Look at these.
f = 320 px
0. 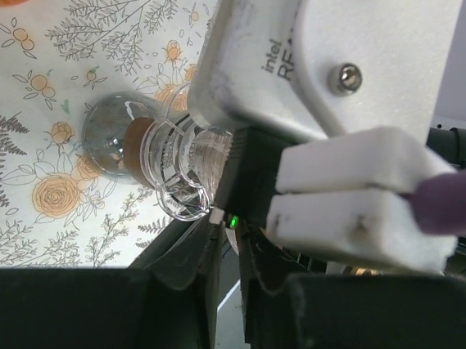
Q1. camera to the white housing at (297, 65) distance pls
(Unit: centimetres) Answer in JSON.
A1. {"result_cm": 5.4}

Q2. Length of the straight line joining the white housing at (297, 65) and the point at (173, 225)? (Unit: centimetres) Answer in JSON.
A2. {"result_cm": 34.9}

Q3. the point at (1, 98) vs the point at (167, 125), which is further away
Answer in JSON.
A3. {"result": "point at (1, 98)"}

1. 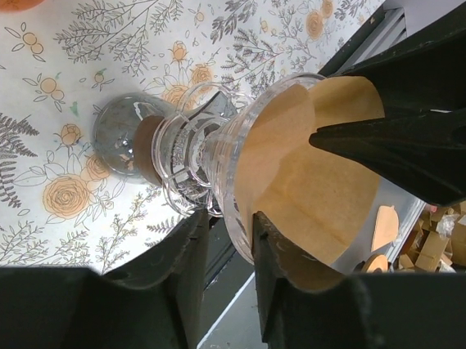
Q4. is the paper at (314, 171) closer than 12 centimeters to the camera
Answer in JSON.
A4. {"result": false}

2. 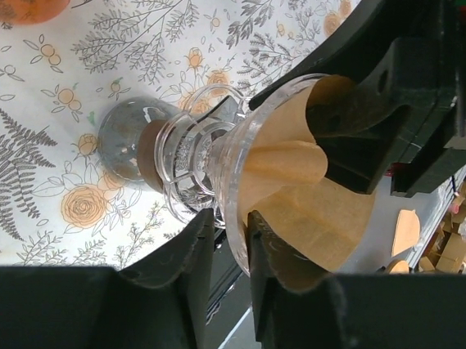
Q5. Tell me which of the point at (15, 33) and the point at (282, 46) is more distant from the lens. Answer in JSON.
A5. {"result": "point at (282, 46)"}

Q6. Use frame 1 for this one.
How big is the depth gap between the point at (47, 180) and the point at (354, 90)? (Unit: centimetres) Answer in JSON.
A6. {"result_cm": 11.3}

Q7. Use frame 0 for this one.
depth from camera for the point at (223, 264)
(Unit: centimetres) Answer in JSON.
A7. {"result_cm": 44.8}

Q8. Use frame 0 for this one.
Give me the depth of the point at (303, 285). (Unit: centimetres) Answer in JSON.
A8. {"result_cm": 3.9}

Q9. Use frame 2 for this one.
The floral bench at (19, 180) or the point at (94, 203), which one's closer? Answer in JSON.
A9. {"result": "floral bench at (19, 180)"}

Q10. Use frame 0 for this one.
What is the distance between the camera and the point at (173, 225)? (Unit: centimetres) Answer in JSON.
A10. {"result_cm": 38.4}

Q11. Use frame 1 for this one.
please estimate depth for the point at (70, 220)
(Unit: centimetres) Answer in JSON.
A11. {"result_cm": 29.8}

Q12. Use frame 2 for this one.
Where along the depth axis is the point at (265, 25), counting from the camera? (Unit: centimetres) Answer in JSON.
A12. {"result_cm": 38.3}

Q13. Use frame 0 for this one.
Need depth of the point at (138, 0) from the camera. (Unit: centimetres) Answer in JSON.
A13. {"result_cm": 30.1}

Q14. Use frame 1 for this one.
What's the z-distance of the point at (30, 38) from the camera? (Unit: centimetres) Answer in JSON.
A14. {"result_cm": 25.1}

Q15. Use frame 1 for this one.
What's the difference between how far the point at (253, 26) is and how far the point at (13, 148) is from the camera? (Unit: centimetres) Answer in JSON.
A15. {"result_cm": 13.9}

